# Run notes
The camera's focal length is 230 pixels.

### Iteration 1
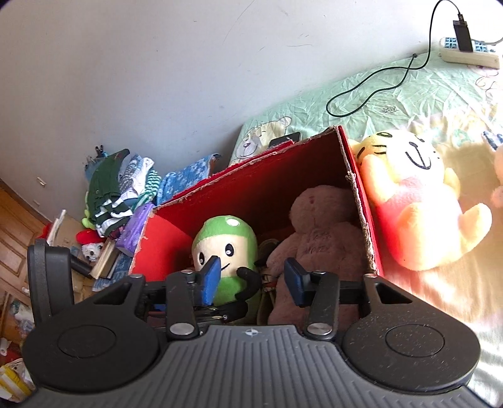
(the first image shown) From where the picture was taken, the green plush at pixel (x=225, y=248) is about 23.3 cm away.
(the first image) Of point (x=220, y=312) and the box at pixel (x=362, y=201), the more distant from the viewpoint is point (x=220, y=312).

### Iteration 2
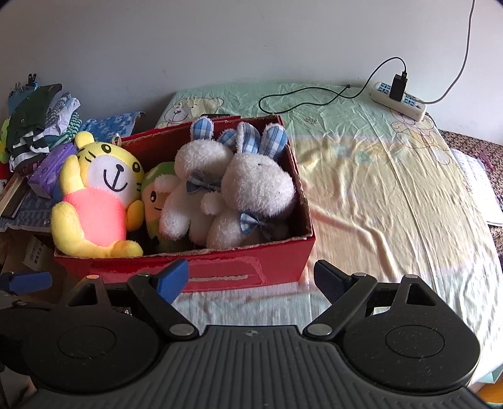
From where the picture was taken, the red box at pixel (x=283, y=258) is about 21.7 cm away.
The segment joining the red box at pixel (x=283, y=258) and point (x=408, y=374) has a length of 18.5 cm.
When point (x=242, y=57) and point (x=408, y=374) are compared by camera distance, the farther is point (x=242, y=57).
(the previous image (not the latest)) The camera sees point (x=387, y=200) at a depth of 18.5 cm.
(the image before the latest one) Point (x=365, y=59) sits 43.9 cm from the camera.
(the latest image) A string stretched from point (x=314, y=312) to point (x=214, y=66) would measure 63.7 cm.
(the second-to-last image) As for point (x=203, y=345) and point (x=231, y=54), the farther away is point (x=231, y=54).
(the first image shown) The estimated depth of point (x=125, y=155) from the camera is 67.6 cm.
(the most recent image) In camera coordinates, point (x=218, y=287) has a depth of 28.3 cm.
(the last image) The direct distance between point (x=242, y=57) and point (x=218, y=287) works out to 57.6 cm.
